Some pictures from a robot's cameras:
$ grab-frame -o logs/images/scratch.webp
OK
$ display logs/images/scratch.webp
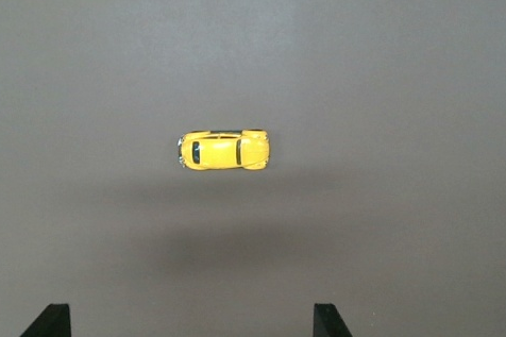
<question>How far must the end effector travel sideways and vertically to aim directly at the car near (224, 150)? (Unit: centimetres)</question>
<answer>right: 1.6 centimetres, then up: 4.2 centimetres</answer>
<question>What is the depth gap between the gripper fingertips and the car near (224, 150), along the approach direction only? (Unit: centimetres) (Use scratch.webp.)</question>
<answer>about 31.8 centimetres</answer>
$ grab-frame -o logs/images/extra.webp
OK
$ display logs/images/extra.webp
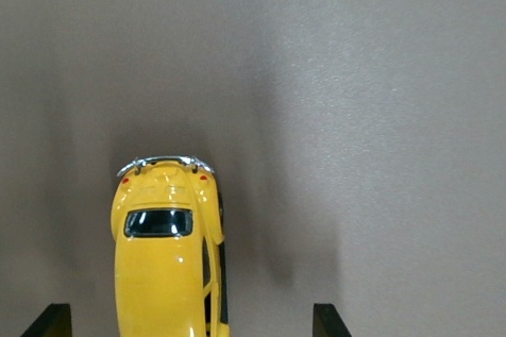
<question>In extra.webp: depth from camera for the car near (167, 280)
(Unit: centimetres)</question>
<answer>about 15.6 centimetres</answer>
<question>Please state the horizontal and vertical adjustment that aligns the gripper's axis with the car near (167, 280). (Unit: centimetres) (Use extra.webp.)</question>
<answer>left: 0.9 centimetres, then up: 1.6 centimetres</answer>
